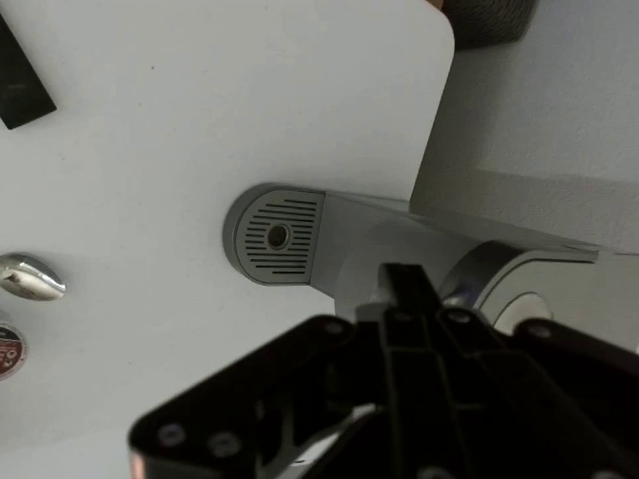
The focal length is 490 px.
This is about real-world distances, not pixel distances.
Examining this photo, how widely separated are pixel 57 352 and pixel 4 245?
0.106 m

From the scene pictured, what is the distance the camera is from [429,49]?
612 millimetres

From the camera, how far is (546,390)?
9.2cm

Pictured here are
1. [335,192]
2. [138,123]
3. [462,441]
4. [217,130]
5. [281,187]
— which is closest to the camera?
[462,441]

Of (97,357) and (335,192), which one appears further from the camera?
(335,192)

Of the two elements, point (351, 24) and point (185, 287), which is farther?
point (351, 24)

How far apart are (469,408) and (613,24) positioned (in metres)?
0.828

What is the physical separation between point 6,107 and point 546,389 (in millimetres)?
397

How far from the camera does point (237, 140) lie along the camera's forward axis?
48.5 cm

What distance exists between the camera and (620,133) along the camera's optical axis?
0.696 meters

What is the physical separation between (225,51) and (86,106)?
0.446 ft

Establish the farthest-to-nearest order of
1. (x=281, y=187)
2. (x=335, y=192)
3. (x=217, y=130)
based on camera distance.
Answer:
(x=335, y=192), (x=281, y=187), (x=217, y=130)

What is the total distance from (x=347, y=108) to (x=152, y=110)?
0.729 ft

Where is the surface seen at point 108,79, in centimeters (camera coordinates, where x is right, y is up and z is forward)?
(-17.4, 13.2, 40.4)

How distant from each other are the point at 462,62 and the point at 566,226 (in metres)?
0.393

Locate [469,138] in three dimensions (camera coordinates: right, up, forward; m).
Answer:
(0.275, 0.185, 0.898)

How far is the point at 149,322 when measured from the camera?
476 mm

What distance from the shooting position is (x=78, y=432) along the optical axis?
0.460 m

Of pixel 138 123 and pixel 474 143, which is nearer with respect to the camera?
pixel 138 123

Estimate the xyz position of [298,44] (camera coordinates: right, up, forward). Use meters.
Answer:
(-0.022, 0.200, 0.501)

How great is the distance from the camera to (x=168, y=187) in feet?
1.494

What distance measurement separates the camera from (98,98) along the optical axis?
15.84 inches

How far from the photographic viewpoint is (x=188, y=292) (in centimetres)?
49.4
